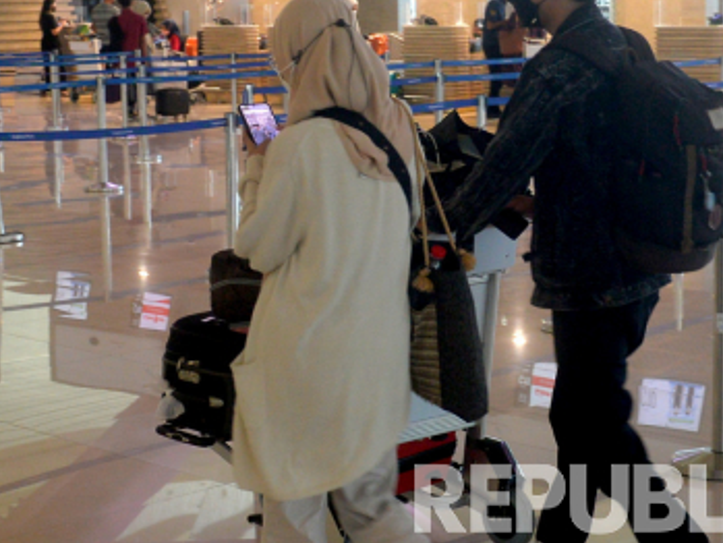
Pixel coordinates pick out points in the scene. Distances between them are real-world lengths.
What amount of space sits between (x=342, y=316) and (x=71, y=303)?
471cm

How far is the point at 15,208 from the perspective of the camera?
11.4m

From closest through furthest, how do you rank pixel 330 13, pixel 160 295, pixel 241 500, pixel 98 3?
pixel 330 13 < pixel 241 500 < pixel 160 295 < pixel 98 3

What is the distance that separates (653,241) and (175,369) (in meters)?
1.23

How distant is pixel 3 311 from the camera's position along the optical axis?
727cm

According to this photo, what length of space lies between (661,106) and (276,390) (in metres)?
1.02

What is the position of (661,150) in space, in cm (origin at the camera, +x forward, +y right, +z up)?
(322, 64, 26)

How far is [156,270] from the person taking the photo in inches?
333

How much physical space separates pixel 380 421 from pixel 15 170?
11.7m

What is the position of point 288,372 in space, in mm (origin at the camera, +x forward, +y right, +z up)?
(3028, -147, -202)

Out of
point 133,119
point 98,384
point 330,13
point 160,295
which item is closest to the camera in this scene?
point 330,13

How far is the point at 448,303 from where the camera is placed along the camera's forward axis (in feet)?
10.9

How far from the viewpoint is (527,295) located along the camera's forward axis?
7691 millimetres

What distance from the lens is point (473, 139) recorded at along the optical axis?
3717 millimetres

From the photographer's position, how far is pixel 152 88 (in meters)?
20.6

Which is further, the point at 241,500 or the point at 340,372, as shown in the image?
the point at 241,500

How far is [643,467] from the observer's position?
11.3 feet

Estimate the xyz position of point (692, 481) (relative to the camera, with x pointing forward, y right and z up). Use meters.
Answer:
(4.64, 1.01, -0.64)

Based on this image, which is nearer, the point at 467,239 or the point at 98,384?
the point at 467,239

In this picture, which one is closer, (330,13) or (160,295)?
(330,13)

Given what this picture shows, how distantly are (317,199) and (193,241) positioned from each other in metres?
6.69

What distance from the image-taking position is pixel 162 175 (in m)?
13.5

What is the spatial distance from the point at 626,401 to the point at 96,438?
7.60 feet
